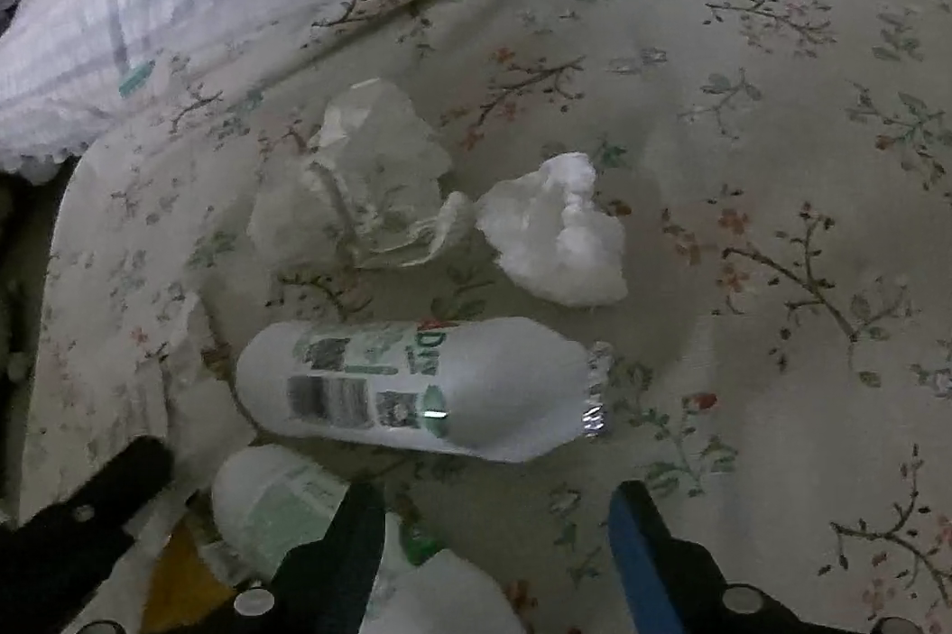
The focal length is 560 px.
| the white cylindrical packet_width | 0.032 meters |
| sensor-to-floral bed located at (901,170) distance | 0.143 meters |
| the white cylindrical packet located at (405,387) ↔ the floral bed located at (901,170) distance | 0.173 meters |
